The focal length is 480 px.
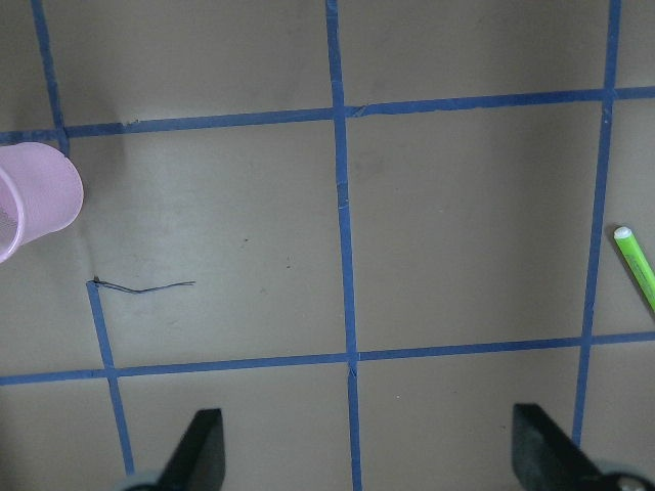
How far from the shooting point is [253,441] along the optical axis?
509mm

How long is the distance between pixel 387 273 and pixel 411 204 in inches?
2.80

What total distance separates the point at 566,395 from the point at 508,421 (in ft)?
0.218

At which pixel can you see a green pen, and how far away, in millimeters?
[636,265], 448 millimeters

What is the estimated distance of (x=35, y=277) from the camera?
1.494ft

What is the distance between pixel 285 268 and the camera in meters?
0.456

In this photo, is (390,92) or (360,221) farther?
(360,221)

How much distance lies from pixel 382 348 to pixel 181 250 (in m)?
0.219

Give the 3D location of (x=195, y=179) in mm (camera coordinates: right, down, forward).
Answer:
(-121, -60, 432)

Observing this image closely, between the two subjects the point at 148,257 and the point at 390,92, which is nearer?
the point at 390,92

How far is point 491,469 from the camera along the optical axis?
0.523 meters

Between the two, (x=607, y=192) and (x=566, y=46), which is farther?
(x=607, y=192)

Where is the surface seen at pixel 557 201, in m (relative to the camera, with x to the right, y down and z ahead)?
(0.211, -0.041, 0.441)

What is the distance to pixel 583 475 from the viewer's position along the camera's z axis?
0.109m

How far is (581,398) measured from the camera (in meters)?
0.500

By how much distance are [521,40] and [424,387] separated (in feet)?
1.115

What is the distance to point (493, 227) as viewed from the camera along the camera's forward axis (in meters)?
0.448

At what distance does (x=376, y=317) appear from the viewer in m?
0.471
